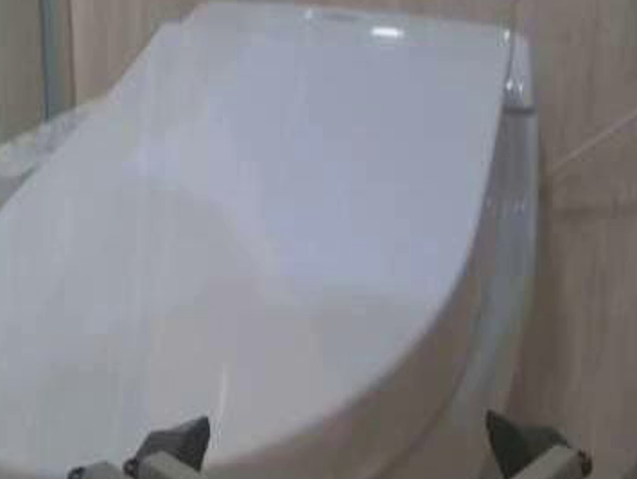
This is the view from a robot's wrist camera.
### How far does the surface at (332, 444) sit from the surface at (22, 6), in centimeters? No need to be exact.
Around 96 centimeters, point to point.

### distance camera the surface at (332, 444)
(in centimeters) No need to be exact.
Its depth is about 29 centimeters.

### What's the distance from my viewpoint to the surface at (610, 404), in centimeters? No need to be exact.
That's 77 centimeters.

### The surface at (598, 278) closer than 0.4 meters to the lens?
no

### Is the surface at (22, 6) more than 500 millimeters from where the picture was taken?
yes

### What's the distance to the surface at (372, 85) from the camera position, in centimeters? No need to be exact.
Estimated at 52 centimeters.

